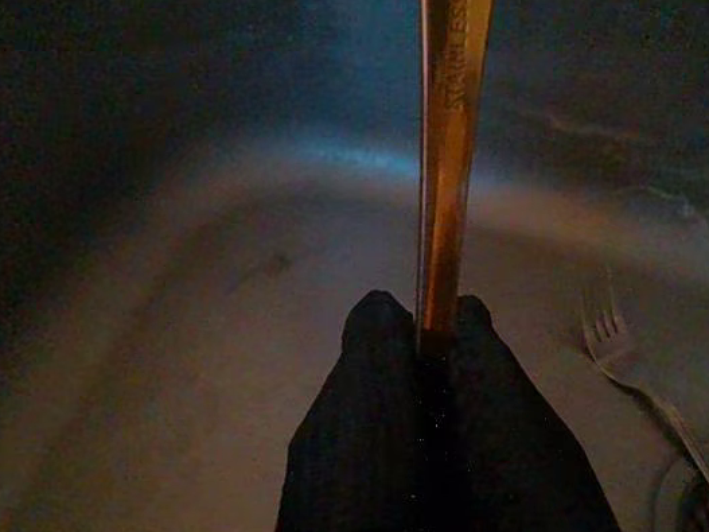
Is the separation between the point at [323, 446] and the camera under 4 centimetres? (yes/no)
no
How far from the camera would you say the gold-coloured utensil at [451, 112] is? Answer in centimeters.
7.0
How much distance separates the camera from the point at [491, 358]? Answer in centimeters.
7.3
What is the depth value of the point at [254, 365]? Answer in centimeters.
25.9
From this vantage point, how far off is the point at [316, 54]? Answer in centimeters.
27.3
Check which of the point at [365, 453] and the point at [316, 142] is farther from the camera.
point at [316, 142]
